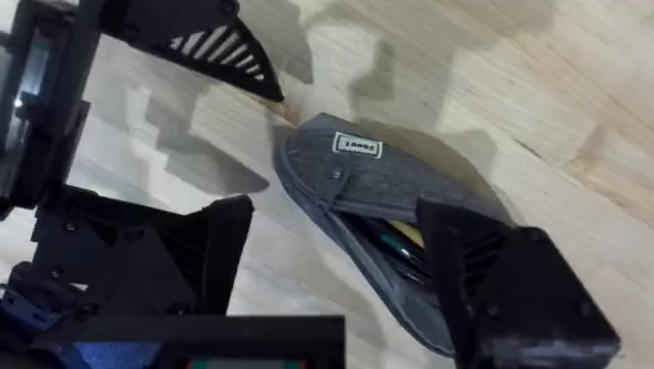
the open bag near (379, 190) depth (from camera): 24.9 centimetres.
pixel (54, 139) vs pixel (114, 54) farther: Pixel (114, 54).
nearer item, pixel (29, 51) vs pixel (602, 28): Pixel (29, 51).
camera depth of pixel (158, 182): 36.4 centimetres.
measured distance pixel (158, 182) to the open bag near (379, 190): 22.8 centimetres.
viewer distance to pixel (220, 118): 33.4 centimetres.
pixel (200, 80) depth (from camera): 32.4 centimetres.
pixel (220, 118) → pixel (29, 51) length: 16.4 centimetres.
